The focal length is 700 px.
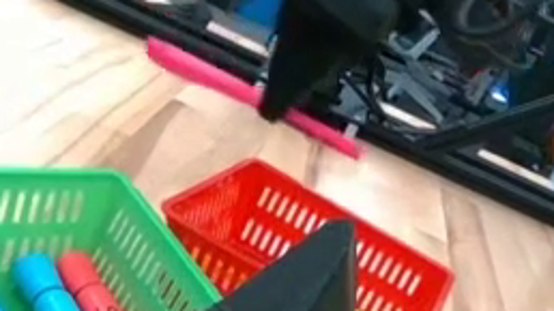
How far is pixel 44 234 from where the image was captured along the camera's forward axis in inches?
14.53

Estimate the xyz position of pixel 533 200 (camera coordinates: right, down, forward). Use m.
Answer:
(0.296, 0.053, 0.768)

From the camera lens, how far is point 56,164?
0.486 meters

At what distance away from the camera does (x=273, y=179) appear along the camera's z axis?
0.459 meters

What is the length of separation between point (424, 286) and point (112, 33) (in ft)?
1.489

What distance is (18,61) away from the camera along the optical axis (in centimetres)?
60.0

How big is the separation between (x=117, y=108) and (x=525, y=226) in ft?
1.430

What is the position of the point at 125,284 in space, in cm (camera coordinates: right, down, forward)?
(-7.0, 6.2, 35.6)

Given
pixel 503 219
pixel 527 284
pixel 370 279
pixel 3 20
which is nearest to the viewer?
pixel 370 279

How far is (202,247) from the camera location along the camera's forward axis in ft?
1.203

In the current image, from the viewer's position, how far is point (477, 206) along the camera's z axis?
2.387 ft

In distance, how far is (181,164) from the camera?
551 mm

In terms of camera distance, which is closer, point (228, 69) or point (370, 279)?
point (370, 279)

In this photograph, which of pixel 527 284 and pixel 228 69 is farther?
pixel 228 69

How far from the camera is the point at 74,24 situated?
0.725 metres

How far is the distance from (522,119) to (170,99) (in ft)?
1.217

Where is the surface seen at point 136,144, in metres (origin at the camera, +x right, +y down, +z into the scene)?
(-0.101, -0.009, 0.549)

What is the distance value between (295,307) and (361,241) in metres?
0.373

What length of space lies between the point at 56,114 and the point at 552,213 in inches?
20.97

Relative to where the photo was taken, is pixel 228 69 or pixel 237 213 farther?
pixel 228 69

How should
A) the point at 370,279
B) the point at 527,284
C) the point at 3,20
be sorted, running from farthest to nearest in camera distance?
the point at 3,20, the point at 527,284, the point at 370,279

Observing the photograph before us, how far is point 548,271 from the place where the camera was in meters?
0.648

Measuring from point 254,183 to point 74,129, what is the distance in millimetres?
152
